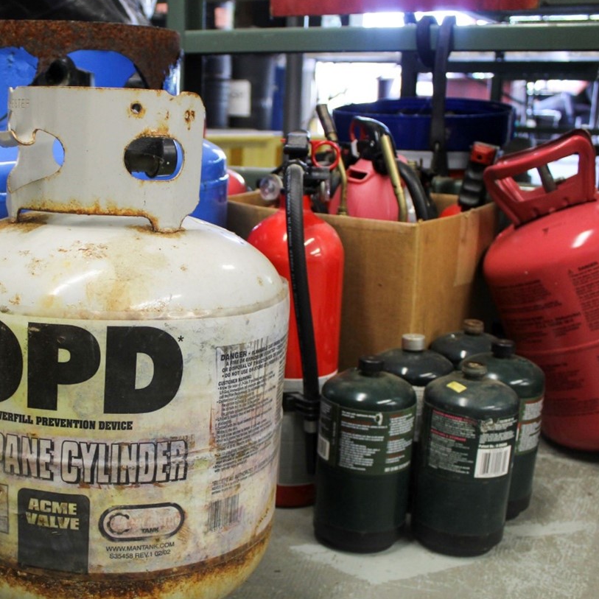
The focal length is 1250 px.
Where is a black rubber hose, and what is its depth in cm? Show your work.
Location: (301, 309)
Edges: (291, 161), (314, 471)
Size in pixels = √((314 − 291)² + (471 − 161)²) = 311 px
Physical size ≈ 32.9 cm
Depth = focal length × physical size ÷ size in pixels = 1250 × 32.9 ÷ 311 = 132.2 cm
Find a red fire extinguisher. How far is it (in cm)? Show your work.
Location: (322, 323)
Edges: (300, 506), (303, 132)
Size in pixels = √((303 − 300)² + (506 − 132)²) = 374 px
Physical size ≈ 42.1 cm
Depth = focal length × physical size ÷ size in pixels = 1250 × 42.1 ÷ 374 = 140.7 cm
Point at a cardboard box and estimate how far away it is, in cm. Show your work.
Location: (401, 272)
Edges: (228, 225), (485, 286)
Size in pixels = √((485 − 228)² + (286 − 225)²) = 264 px
Physical size ≈ 31.3 cm
Depth = focal length × physical size ÷ size in pixels = 1250 × 31.3 ÷ 264 = 148.2 cm
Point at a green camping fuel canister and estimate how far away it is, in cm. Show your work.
Location: (362, 457)
Edges: (356, 550), (373, 356)
Size in pixels = √((373 − 356)² + (550 − 356)²) = 195 px
Physical size ≈ 20.3 cm
Depth = focal length × physical size ÷ size in pixels = 1250 × 20.3 ÷ 195 = 130.1 cm
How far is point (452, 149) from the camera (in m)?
1.810
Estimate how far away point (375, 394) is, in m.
1.282
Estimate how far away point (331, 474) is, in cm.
132.0
